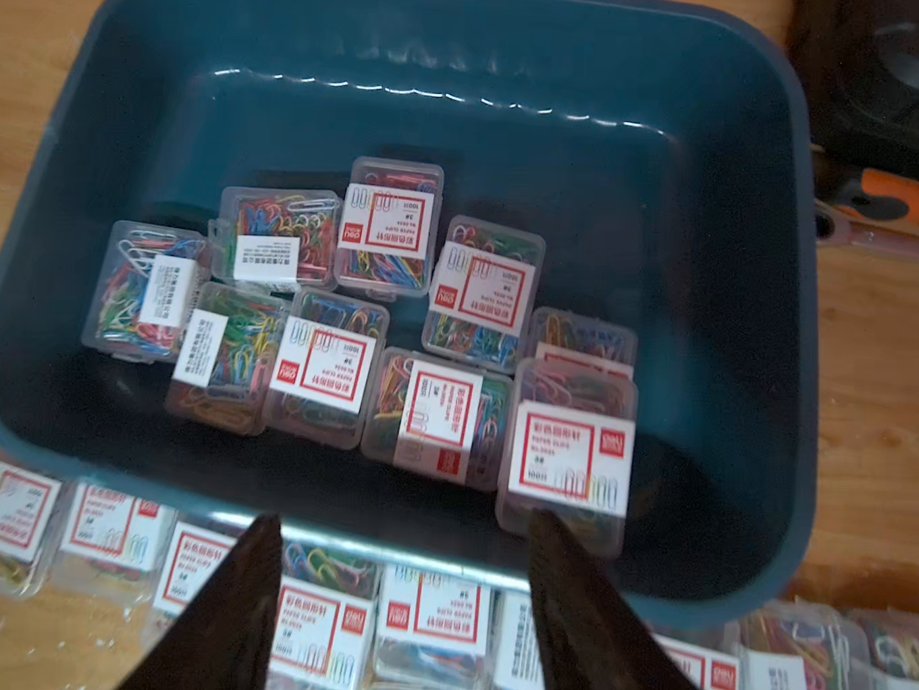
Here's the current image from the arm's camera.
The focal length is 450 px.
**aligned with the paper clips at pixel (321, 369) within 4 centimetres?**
No.

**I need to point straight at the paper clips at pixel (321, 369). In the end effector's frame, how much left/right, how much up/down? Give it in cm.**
It's 4.6 centimetres to the left and 5.3 centimetres down in the gripper's frame.

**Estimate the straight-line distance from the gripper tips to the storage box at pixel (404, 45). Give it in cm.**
I'd put it at 24.5 centimetres.

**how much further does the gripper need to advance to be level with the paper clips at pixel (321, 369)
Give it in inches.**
Still 4.9 inches.

